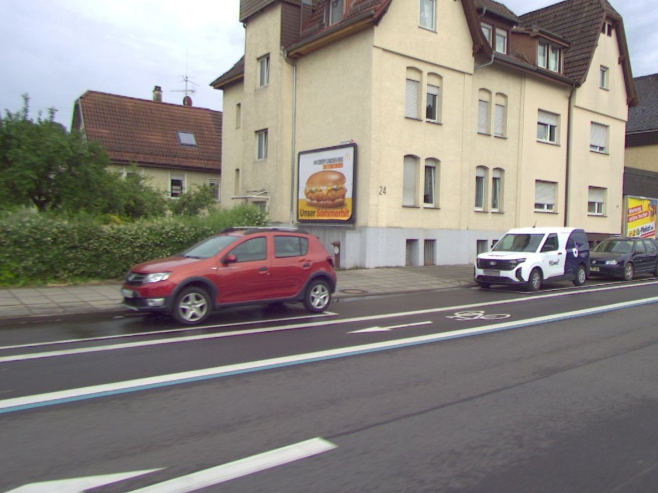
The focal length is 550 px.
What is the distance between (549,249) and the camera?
15.2 metres

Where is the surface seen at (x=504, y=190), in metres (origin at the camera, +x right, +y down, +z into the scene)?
(7.74, -2.36, 23.85)

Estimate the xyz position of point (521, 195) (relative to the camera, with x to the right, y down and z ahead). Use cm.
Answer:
(867, -218, 2435)

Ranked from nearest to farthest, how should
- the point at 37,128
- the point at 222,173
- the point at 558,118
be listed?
the point at 37,128 → the point at 558,118 → the point at 222,173

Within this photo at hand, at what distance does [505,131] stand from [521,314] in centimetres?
1525

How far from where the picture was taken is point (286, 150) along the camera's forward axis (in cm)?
2282

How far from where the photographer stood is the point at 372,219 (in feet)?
62.8

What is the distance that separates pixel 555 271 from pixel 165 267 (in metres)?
11.0

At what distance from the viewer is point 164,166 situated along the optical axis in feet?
115

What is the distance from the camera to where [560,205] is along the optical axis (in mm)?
26113

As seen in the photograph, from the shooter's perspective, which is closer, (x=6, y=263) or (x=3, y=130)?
(x=6, y=263)

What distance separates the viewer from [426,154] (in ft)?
67.4

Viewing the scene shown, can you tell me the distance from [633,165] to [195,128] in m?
27.8

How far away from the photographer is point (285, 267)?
10245 millimetres

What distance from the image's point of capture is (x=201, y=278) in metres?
9.15

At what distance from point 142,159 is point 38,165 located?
818 inches

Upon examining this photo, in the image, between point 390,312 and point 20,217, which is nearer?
point 390,312

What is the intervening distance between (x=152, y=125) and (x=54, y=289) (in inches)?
1022

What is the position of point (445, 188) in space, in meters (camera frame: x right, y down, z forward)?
(4.56, -2.18, 21.27)

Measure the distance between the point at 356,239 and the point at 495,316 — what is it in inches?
356

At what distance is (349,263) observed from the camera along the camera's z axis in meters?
18.9

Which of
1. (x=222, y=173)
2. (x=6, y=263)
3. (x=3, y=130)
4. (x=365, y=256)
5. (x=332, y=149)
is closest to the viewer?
(x=6, y=263)
